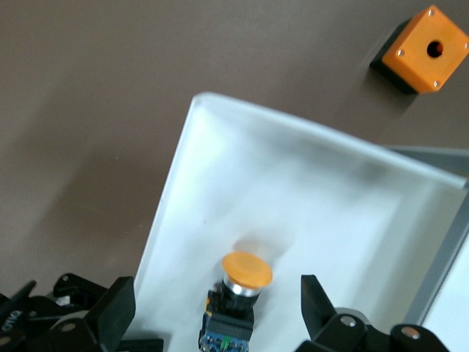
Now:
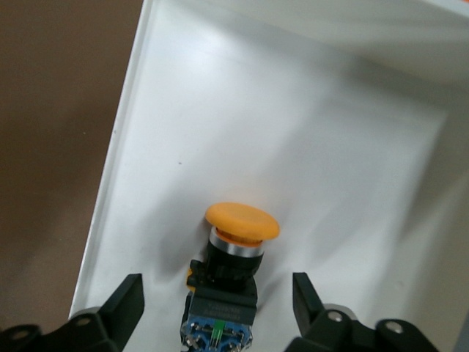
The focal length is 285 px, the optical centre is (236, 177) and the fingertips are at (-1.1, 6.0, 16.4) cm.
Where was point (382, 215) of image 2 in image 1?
[351, 263]
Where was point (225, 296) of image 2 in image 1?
[232, 320]
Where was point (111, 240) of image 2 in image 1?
[152, 272]
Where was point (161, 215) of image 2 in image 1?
[188, 257]
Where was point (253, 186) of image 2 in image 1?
[255, 241]
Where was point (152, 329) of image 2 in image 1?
[176, 336]
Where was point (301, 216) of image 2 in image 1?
[289, 263]
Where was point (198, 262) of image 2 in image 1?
[214, 292]
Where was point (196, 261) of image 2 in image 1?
[212, 291]
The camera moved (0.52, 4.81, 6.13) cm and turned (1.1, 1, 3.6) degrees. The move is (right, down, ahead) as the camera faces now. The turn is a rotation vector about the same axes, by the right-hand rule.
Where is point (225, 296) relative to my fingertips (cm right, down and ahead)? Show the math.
Same point in image 1: (232, 320)
Lens distortion: small
Corrected for the turn = (232, 320) rotated by (-1.1, -1, -3.6) degrees = (236, 327)
Shift in y = 327 - 296 = 31 px
Pixels from centre = 327 - 177 = 150 px
Depth = (focal length * move down - pixels from centre * move ahead) / shift = (285 * 4.81 - 150 * 6.13) / 31 = (1370.85 - 919.5) / 31 = 451.35 / 31 = 14.6 cm
Right of the camera = (x - centre x) * depth / focal length = (225 - 236) * 14.6 / 285 = -0.6 cm
Down from the camera = (y - centre y) * depth / focal length = (296 - 177) * 14.6 / 285 = 6.1 cm
Offset = (right, down, depth) - fingertips = (-0.6, 6.1, 14.6) - (-1.1, 6.0, 16.4) = (0.5, 0.1, -1.8) cm
Between the fingers? yes
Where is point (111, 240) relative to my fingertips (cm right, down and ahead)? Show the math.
Same point in image 1: (152, 272)
Lens distortion: small
Corrected for the turn = (152, 272) rotated by (-1.1, -1, -3.6) degrees = (152, 284)
Shift in y = 284 - 240 = 44 px
Pixels from centre = 284 - 177 = 107 px
Depth = (focal length * move down - pixels from centre * move ahead) / shift = (285 * 4.81 - 107 * 6.13) / 44 = (1370.85 - 655.91) / 44 = 714.94 / 44 = 16.2 cm
Right of the camera = (x - centre x) * depth / focal length = (111 - 236) * 16.2 / 285 = -7.1 cm
Down from the camera = (y - centre y) * depth / focal length = (240 - 177) * 16.2 / 285 = 3.6 cm
Offset = (right, down, depth) - fingertips = (-7.1, 3.6, 16.2) - (-1.1, 6.0, 16.4) = (-6.0, -2.4, -0.2) cm
Between the fingers? no
